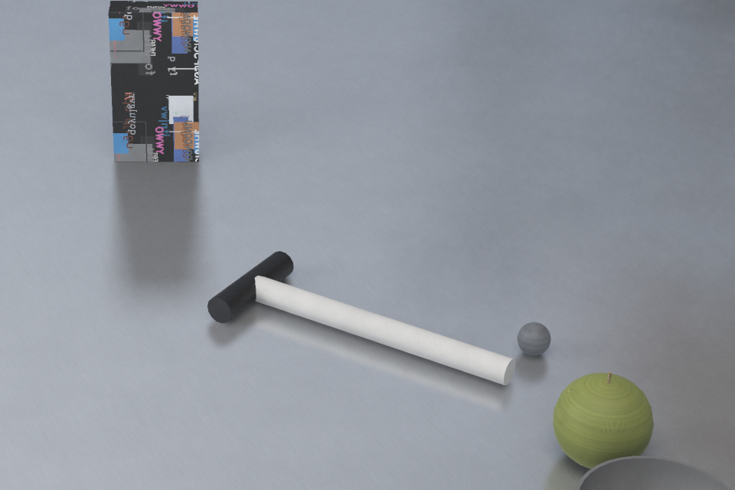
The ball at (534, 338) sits 4.5 ft from the camera.
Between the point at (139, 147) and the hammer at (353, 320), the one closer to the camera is the hammer at (353, 320).
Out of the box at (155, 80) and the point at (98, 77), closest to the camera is the box at (155, 80).
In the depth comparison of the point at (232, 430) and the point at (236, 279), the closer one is the point at (232, 430).
